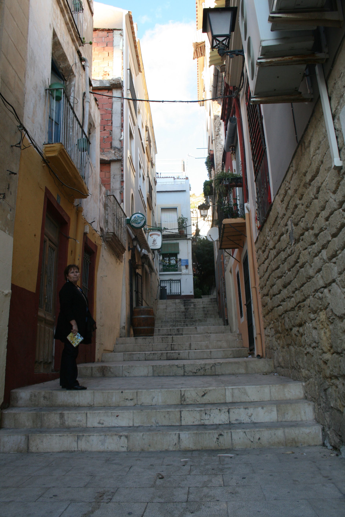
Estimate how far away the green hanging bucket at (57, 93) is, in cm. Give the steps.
Edge pixels: (57, 82), (57, 101)
Real span ≈ 30.2 cm
Apparent span = 101 - 82 = 19 px
Focal length ≈ 380 px
Depth = focal length * real span / apparent span = 380 * 30.2 / 19 = 604.0 cm
